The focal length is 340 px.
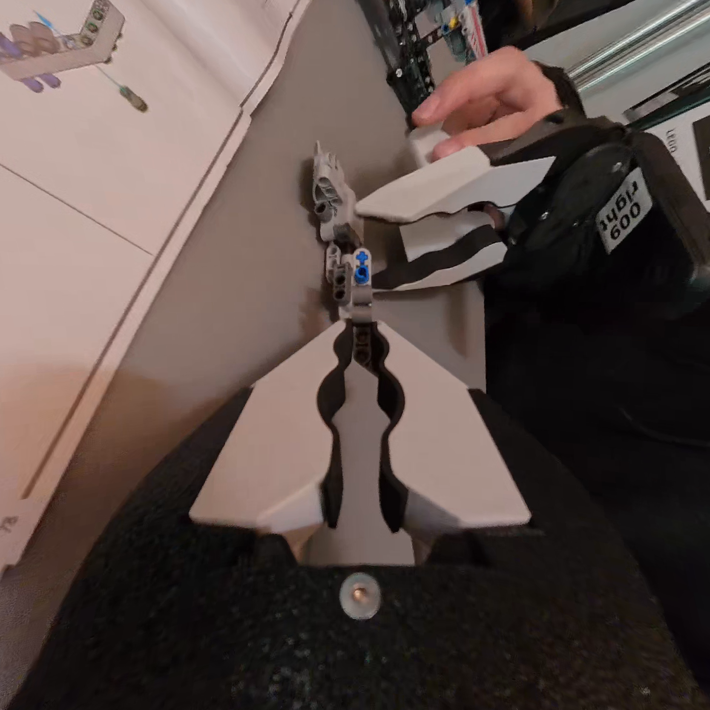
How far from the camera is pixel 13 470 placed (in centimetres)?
9.2

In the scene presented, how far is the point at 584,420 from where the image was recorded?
0.303 meters

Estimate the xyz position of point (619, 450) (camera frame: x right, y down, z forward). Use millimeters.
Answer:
(221, 79, 278)

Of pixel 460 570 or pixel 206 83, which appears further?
pixel 206 83

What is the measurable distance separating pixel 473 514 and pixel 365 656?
1.21 inches

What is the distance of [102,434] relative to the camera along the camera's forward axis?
4.34 inches

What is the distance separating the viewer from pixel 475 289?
14.77 inches

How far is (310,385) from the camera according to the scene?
0.320 ft

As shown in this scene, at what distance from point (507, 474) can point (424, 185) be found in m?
0.137

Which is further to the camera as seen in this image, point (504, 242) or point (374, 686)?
point (504, 242)

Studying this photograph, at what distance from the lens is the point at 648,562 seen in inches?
9.65

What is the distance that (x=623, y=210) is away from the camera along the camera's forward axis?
0.644ft

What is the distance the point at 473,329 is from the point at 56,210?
1.075ft

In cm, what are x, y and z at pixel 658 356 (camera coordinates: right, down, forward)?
(26.8, 0.1, 29.3)

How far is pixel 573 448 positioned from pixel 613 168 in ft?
0.736

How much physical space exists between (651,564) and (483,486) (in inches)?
11.40

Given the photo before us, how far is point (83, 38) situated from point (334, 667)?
0.180 metres

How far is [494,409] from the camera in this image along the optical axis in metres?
0.089

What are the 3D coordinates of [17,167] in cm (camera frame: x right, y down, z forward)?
(-9.7, -5.4, 10.3)

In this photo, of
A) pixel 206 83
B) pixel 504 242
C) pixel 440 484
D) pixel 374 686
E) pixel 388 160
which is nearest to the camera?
pixel 374 686

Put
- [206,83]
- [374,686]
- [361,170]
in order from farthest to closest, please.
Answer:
1. [361,170]
2. [206,83]
3. [374,686]

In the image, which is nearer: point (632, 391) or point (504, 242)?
point (504, 242)

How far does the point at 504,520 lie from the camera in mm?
63
